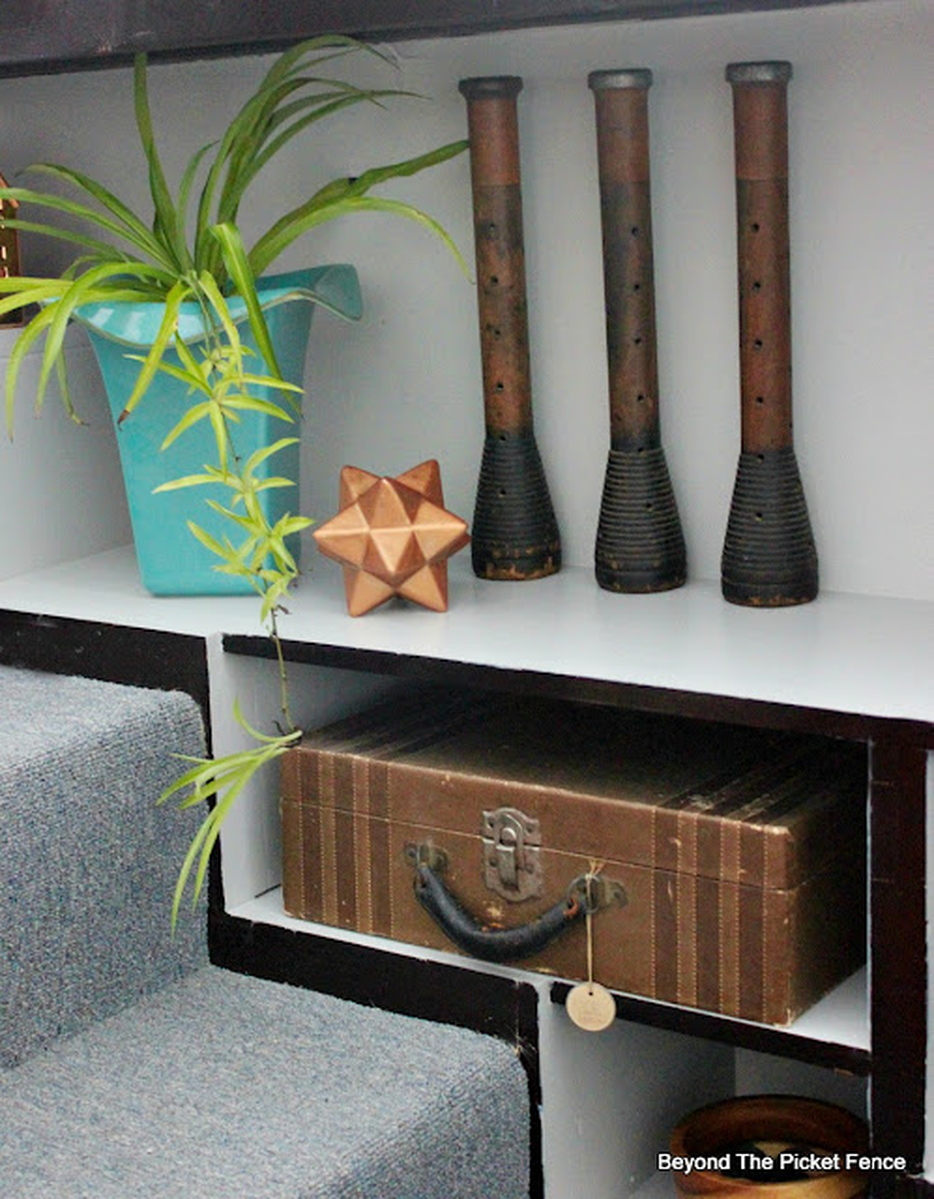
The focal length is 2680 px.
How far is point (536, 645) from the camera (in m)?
1.597
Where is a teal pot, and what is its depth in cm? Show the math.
Pixel: (199, 446)
Opposite edges: (143, 581), (259, 281)
Apparent size = sqrt((259 - 143)**2 + (581 - 281)**2) = 322 px
Actual size ~ 20.9 cm
Depth = focal length * actual size / apparent size = 2680 * 20.9 / 322 = 174.0 cm
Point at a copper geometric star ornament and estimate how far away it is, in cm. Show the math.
Pixel: (394, 538)
Opposite edges: (390, 478), (394, 594)
Apparent size = sqrt((394 - 390)**2 + (594 - 478)**2) = 116 px
Actual size ~ 7.2 cm
Depth = focal length * actual size / apparent size = 2680 * 7.2 / 116 = 166.3 cm
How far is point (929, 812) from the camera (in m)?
1.429
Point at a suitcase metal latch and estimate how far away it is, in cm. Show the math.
Pixel: (511, 855)
Opposite edges: (504, 808), (519, 902)
Apparent size = sqrt((519 - 504)**2 + (902 - 808)**2) = 95 px
Actual size ~ 5.6 cm
Depth = focal length * actual size / apparent size = 2680 * 5.6 / 95 = 158.0 cm
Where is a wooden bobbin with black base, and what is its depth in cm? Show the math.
Pixel: (766, 358)
Opposite edges: (758, 62), (770, 606)
Apparent size = sqrt((770 - 758)**2 + (606 - 62)**2) = 544 px
Actual size ~ 33.5 cm
Depth = focal length * actual size / apparent size = 2680 * 33.5 / 544 = 165.0 cm
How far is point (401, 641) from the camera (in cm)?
161.9
